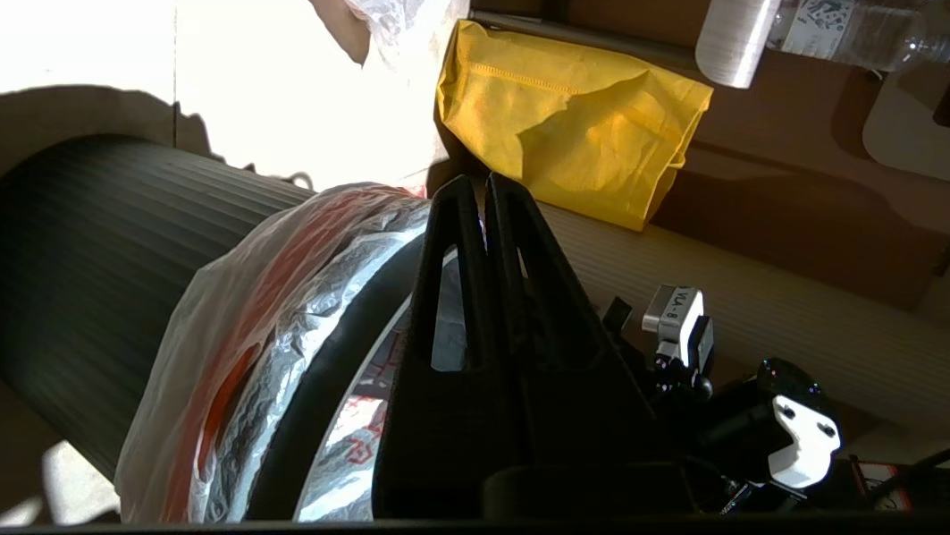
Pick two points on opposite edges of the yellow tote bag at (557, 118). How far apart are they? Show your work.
Real size ~ 34.3 cm
Endpoints: (439, 78), (683, 162)
Apparent size = sqrt((683 - 439)**2 + (162 - 78)**2) = 258 px
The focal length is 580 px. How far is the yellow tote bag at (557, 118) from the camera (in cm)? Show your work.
Distance = focal length * real size / apparent size = 580 * 34.3 / 258 = 77.1 cm
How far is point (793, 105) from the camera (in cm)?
88.1
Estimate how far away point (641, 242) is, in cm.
78.8
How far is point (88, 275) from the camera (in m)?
0.313
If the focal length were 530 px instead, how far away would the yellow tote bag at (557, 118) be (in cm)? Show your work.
Distance = focal length * real size / apparent size = 530 * 34.3 / 258 = 70.5 cm
